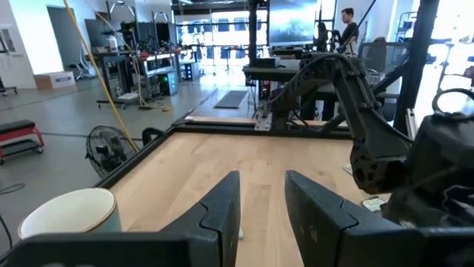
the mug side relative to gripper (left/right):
Left.
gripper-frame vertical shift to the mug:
119 millimetres down.
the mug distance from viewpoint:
273 millimetres.
